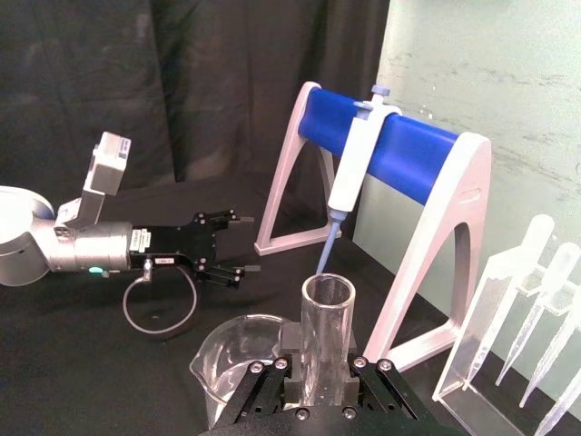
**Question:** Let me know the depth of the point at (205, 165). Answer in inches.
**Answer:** about 33.9 inches

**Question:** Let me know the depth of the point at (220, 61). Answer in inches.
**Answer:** about 29.6 inches

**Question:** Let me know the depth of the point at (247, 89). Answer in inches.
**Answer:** about 31.7 inches

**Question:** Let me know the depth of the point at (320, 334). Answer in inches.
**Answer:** about 5.1 inches

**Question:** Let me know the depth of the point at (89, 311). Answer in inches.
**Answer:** about 18.5 inches

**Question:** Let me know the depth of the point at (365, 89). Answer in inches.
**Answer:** about 33.2 inches

